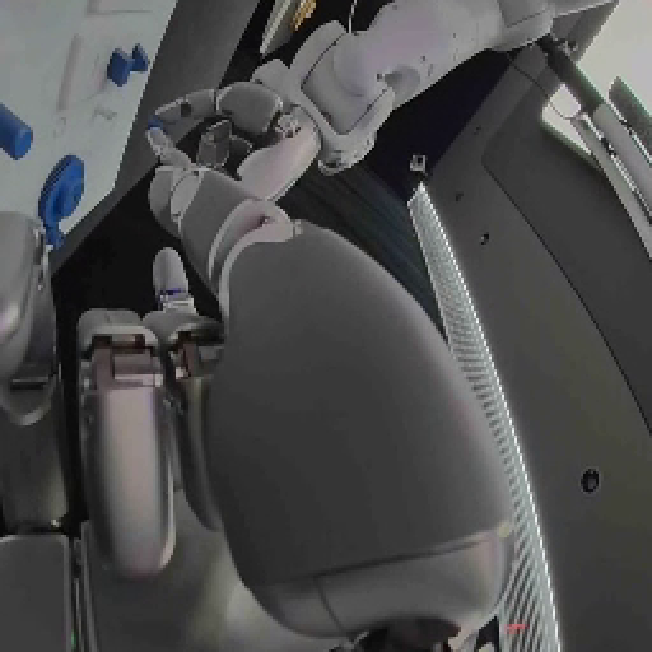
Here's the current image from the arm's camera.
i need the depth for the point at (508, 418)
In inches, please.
about 65 in
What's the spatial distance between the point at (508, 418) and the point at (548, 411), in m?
about 0.22 m
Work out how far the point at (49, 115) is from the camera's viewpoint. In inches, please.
about 7 in
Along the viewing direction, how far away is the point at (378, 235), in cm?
about 216 cm
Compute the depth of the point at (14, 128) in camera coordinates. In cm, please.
about 10 cm
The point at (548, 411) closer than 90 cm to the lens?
no
